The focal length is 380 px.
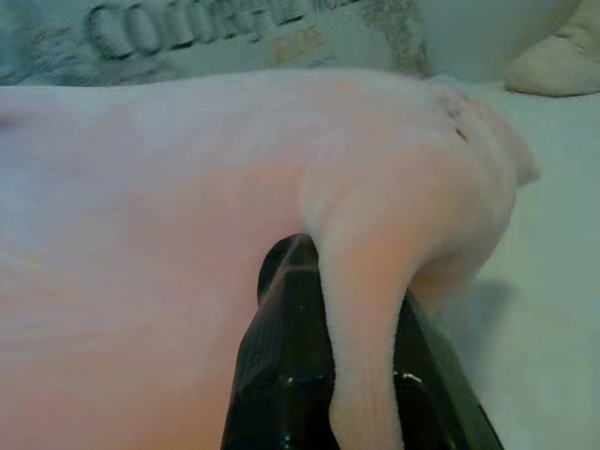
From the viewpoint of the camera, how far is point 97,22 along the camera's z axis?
45.6cm

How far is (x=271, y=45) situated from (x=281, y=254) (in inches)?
28.20

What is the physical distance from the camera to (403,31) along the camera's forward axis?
1099 millimetres

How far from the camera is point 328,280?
0.209 feet

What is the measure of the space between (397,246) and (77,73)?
50.2 cm

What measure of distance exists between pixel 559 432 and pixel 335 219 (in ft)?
0.853

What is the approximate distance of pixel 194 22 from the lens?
56.2cm

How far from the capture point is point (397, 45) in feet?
3.705

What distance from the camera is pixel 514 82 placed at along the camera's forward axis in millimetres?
862

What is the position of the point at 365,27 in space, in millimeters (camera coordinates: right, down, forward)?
(175, -514, 985)

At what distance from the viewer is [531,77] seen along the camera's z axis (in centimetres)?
84.5

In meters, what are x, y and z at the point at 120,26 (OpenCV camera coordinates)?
(-0.225, -0.250, 0.476)

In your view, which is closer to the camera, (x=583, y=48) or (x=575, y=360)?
(x=575, y=360)

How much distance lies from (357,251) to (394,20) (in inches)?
48.23

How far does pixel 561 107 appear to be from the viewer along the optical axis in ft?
2.553

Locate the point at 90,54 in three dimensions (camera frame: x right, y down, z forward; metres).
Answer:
(-0.249, -0.203, 0.452)

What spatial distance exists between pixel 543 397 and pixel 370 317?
26.9cm

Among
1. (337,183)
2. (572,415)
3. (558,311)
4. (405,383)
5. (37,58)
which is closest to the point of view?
(405,383)

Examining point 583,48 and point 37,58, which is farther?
point 583,48

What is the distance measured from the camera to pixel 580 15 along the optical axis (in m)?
0.813

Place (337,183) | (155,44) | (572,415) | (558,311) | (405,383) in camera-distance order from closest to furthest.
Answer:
(405,383), (337,183), (572,415), (558,311), (155,44)

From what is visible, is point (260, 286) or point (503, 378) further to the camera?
point (503, 378)
